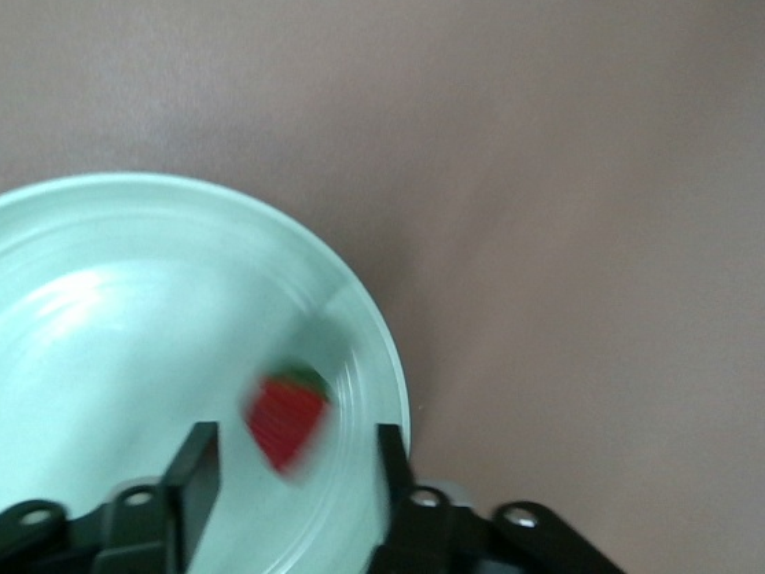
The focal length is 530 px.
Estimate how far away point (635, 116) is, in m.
0.25
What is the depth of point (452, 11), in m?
0.23
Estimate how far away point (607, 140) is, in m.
0.25
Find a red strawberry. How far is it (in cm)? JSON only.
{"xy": [290, 403], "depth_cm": 19.9}
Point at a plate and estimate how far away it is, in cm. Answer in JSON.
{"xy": [83, 316], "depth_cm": 19.3}
